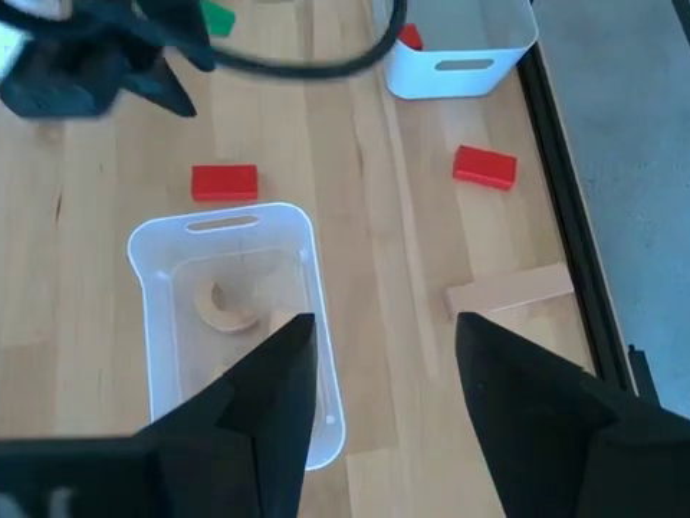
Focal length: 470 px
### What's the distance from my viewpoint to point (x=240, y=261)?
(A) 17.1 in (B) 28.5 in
A

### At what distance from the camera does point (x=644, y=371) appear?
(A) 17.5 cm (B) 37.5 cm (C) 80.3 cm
C

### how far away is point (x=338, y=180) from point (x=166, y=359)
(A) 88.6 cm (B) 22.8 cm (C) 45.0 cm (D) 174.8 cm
B

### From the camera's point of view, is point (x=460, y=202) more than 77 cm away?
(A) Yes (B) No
B

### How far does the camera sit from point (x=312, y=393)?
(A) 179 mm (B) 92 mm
B

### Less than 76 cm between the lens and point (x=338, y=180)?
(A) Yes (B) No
A

